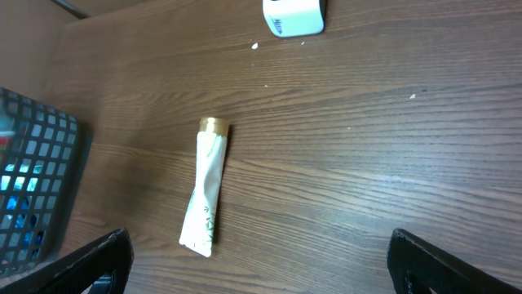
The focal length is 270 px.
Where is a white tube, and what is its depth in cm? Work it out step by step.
Location: (200, 216)
Opposite edges: (194, 250), (213, 118)
Apparent size = sqrt((213 - 194)**2 + (250 - 118)**2) = 133 px
Actual size ~ 20.8 cm
Depth = focal length * actual size / apparent size = 270 * 20.8 / 133 = 42.2 cm
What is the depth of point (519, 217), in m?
0.27
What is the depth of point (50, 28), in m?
0.86
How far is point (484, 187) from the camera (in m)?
0.29
